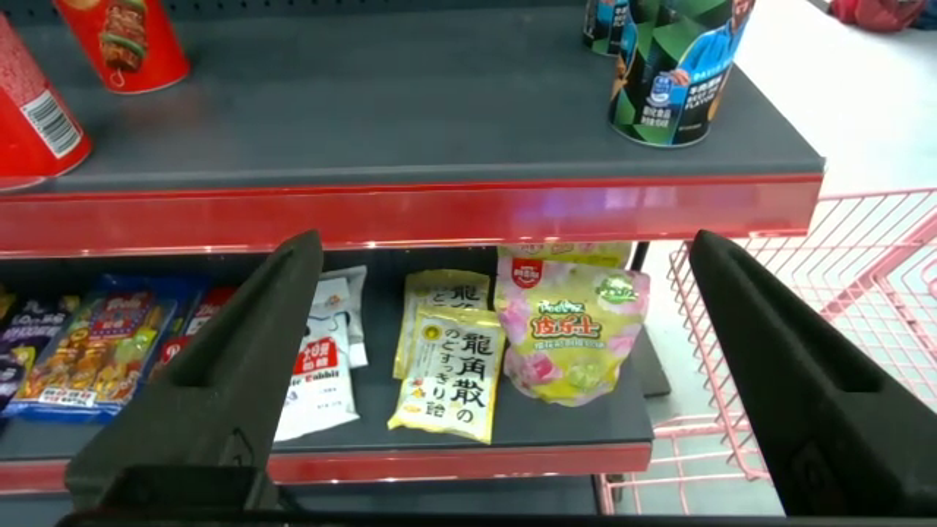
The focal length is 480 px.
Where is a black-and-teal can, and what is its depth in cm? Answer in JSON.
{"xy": [671, 75], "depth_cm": 27.7}
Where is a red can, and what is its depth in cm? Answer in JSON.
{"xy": [122, 28], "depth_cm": 36.3}
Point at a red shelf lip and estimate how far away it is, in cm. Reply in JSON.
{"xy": [366, 217], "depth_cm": 29.9}
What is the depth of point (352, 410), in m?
0.632
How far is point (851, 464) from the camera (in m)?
0.071
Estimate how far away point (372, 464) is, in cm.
62.1
